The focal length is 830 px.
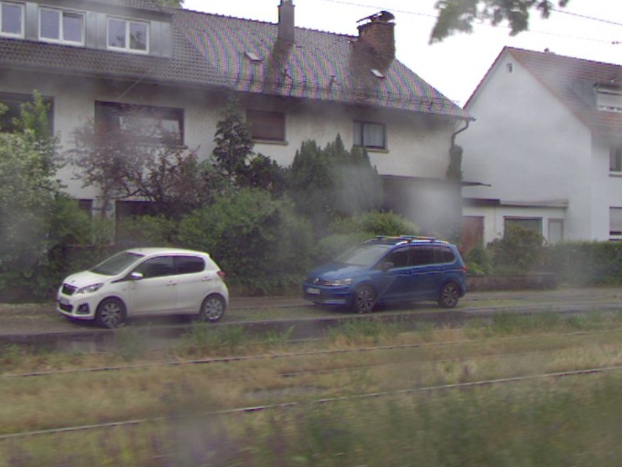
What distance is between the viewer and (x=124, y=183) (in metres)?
22.3

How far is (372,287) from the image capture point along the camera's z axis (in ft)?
66.2

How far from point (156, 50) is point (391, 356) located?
19.4 meters

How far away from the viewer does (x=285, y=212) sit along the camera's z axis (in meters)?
22.5

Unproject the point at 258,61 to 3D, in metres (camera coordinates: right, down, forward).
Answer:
(-1.93, -5.96, 29.98)

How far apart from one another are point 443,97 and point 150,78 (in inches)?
520

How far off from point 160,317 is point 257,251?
6.15 metres

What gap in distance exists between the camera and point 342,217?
85.9 ft

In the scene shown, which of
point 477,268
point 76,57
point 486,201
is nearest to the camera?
point 76,57

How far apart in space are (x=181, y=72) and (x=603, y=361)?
18.6 metres

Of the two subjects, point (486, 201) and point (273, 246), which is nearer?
point (273, 246)

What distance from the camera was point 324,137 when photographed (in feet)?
91.0

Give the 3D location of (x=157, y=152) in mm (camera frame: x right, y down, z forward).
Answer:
(-4205, -2132, 22205)

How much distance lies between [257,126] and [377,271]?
10458mm

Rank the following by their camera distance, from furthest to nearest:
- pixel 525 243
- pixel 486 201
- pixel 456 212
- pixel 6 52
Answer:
pixel 486 201 → pixel 456 212 → pixel 525 243 → pixel 6 52

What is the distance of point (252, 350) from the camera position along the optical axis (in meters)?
11.1

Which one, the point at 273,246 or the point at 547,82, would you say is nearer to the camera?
the point at 273,246

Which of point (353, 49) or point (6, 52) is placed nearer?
point (6, 52)

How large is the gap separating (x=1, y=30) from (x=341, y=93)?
478 inches

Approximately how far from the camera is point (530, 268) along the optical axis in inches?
1160

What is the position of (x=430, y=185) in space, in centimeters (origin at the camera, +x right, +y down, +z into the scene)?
(460, -185, 3357)

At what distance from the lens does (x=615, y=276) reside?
32.2 m

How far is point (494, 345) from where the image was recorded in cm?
1237
